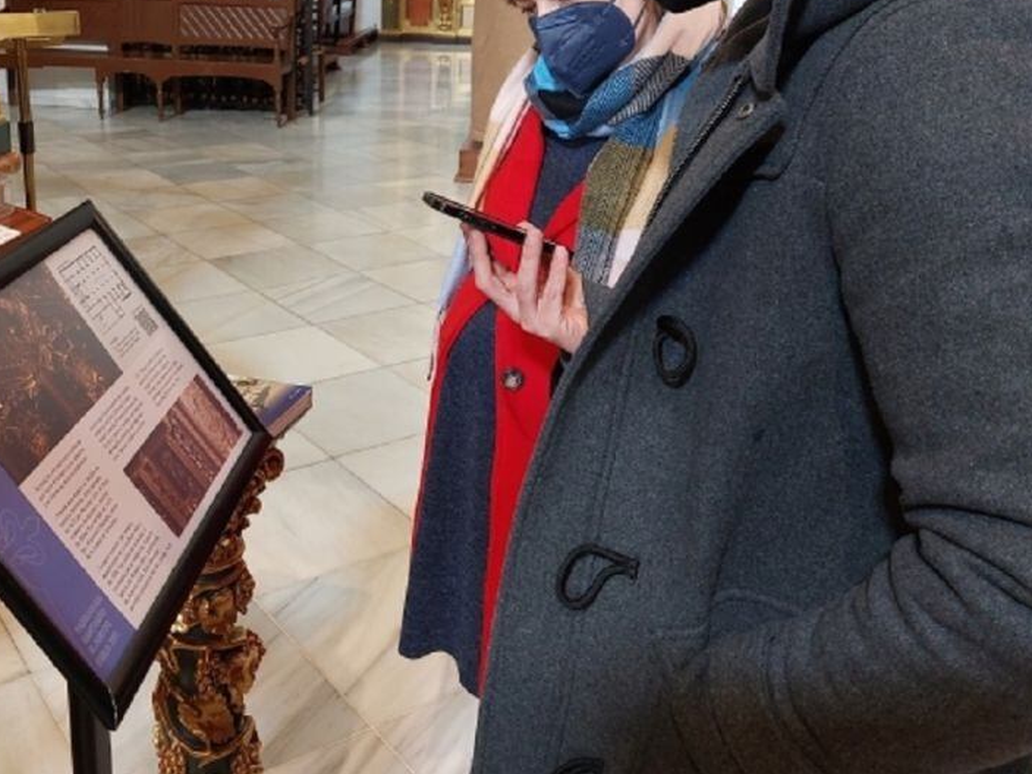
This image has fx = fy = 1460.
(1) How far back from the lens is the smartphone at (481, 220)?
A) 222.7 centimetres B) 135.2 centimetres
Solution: B) 135.2 centimetres
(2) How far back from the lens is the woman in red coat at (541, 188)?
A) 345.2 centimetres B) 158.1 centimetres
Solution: B) 158.1 centimetres
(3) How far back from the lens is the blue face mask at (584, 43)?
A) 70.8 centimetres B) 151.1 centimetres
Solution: B) 151.1 centimetres
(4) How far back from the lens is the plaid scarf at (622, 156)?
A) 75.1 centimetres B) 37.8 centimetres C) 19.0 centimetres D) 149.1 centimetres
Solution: D) 149.1 centimetres
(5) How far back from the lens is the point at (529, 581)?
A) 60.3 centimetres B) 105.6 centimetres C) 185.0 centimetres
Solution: B) 105.6 centimetres
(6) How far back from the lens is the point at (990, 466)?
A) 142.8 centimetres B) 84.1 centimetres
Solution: B) 84.1 centimetres
